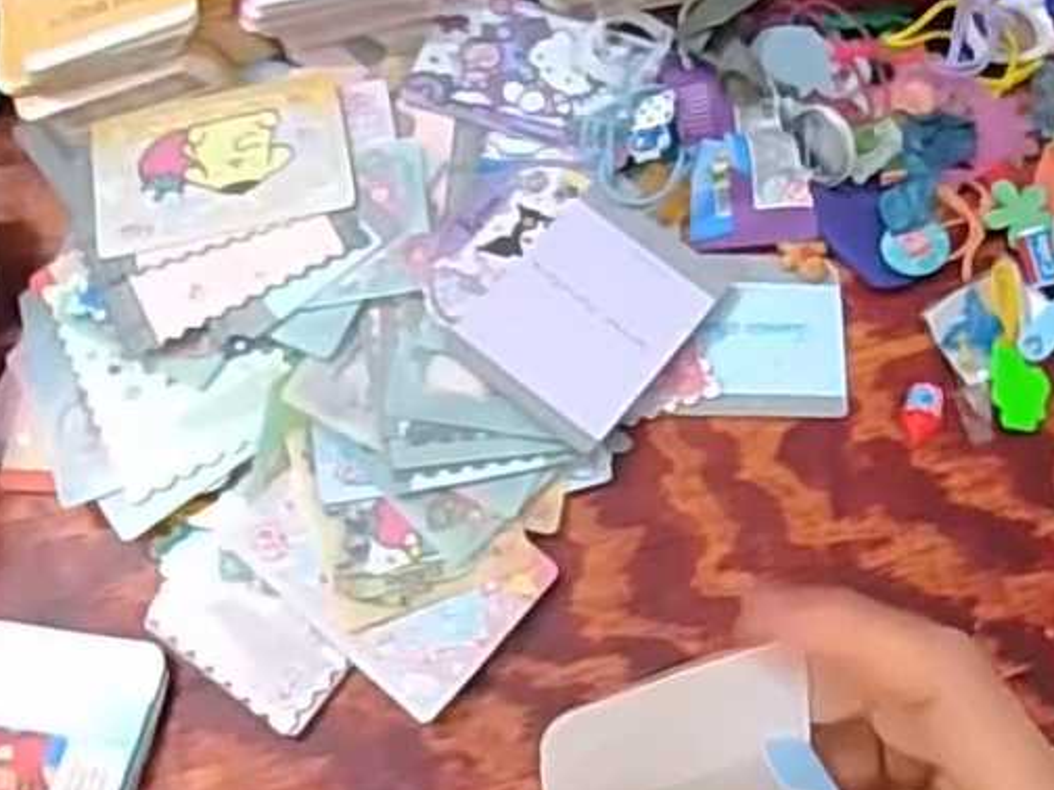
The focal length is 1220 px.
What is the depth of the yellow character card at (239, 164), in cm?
44.2
